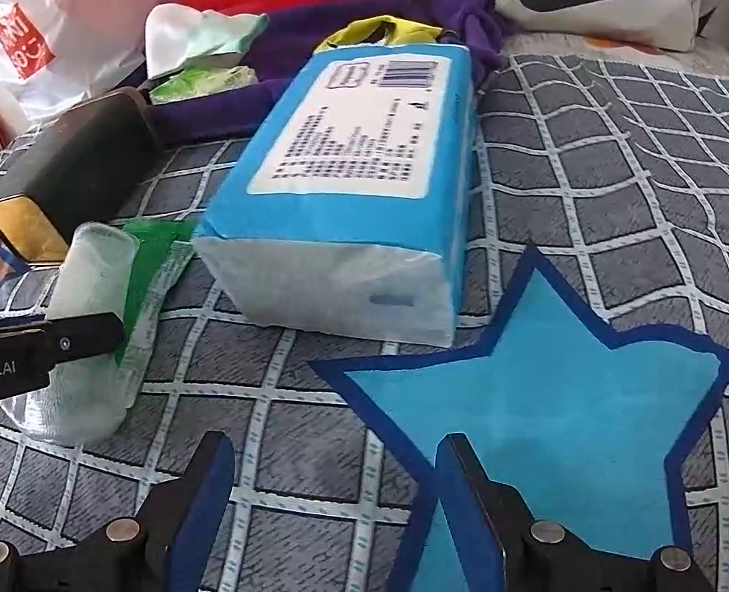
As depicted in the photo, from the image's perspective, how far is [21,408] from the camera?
0.155 metres

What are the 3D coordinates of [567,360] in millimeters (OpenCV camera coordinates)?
(75, 23, 154)

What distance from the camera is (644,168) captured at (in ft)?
0.664

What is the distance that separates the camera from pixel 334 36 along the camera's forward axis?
331 mm

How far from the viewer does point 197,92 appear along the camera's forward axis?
31.1 cm

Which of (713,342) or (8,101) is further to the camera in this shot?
(8,101)

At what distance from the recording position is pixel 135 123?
10.86 inches

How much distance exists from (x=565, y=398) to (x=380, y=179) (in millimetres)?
97

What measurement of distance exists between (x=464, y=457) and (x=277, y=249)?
86mm

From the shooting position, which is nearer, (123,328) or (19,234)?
(123,328)

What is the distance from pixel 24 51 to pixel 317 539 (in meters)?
0.566

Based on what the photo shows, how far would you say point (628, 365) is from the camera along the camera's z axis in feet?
0.472

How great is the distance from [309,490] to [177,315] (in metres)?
0.108

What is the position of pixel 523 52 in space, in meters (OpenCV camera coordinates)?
(0.138, -0.209, 0.335)

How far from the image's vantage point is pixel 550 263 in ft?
0.619

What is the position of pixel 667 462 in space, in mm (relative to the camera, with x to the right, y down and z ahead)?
(103, 53, 120)

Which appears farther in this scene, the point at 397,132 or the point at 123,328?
the point at 123,328

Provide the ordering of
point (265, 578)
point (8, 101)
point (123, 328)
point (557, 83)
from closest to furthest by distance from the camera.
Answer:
1. point (265, 578)
2. point (123, 328)
3. point (557, 83)
4. point (8, 101)

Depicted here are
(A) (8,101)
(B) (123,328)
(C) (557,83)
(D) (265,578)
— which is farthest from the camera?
(A) (8,101)

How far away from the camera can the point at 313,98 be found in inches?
7.69

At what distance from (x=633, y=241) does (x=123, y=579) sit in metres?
0.216

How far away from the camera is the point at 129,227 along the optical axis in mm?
230

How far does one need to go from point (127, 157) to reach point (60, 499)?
0.225 m
